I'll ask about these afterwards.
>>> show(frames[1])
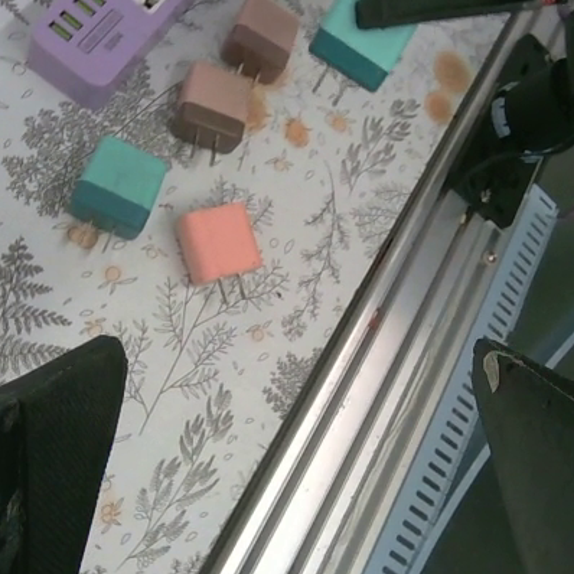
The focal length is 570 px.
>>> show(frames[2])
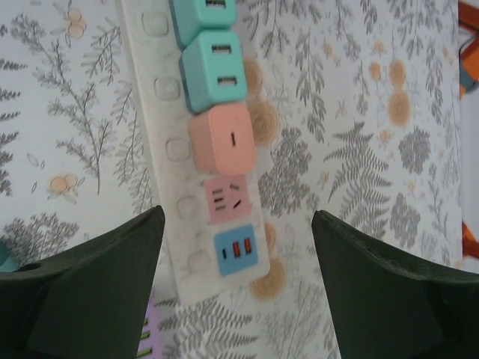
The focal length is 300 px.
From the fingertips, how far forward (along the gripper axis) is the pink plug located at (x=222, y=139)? 4.7 centimeters.
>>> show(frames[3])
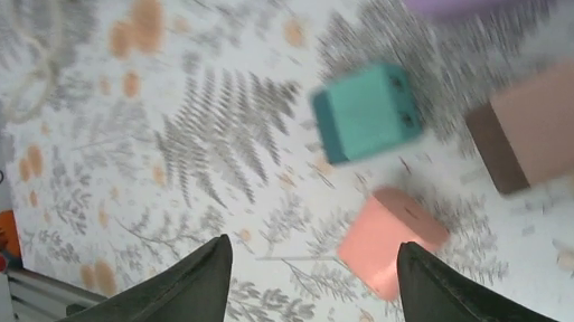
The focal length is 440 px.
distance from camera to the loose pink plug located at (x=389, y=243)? 21.3 centimeters.
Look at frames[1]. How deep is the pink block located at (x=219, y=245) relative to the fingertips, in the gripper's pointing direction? 14.5 centimeters.
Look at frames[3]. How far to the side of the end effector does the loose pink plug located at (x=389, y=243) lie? 3.6 centimeters to the right.
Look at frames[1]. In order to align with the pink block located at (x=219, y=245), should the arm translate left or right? Left.
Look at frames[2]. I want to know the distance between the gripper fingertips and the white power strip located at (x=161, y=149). 8.2 centimeters.
